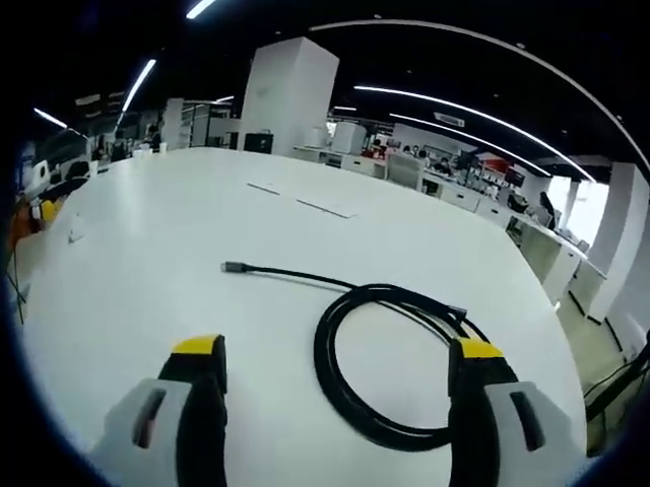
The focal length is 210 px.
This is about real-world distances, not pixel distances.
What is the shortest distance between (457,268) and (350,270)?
18.9cm

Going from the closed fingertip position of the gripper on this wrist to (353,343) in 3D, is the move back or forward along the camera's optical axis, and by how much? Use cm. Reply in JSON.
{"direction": "forward", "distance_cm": 3.1}

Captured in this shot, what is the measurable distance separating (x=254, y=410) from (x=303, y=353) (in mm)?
58

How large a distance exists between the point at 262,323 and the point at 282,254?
0.365ft

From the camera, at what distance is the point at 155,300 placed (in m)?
0.142

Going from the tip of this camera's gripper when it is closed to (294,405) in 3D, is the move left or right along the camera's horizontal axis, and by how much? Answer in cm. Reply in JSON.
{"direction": "left", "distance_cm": 3.7}

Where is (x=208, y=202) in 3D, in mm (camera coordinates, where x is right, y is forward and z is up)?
(-255, 368, 94)

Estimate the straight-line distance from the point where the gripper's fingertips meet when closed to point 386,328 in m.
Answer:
0.064

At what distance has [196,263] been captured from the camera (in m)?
0.205

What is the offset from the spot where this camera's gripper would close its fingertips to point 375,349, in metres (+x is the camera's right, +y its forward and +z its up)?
(0.020, 0.029, -0.025)

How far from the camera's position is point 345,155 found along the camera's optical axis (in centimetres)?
233.8

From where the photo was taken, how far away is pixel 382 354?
153 millimetres

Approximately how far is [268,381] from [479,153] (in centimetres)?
636.3

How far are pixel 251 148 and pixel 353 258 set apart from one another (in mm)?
3070

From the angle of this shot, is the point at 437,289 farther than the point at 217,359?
Yes

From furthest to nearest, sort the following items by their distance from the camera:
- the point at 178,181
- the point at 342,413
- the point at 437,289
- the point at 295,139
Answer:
the point at 295,139, the point at 178,181, the point at 437,289, the point at 342,413

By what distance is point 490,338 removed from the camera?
0.574 feet

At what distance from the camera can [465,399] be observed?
2.19 inches

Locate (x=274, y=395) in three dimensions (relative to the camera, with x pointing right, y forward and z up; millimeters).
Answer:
(-39, 109, -93)

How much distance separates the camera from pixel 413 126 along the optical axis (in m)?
4.776

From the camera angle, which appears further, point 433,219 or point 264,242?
point 433,219

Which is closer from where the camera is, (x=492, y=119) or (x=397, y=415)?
(x=397, y=415)

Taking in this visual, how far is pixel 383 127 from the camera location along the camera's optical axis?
508.0 centimetres

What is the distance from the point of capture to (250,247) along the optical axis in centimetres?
25.7

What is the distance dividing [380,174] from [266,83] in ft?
7.946

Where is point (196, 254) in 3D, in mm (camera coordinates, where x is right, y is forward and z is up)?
(-168, 219, -6)

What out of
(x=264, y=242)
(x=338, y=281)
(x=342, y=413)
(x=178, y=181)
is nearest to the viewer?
(x=342, y=413)
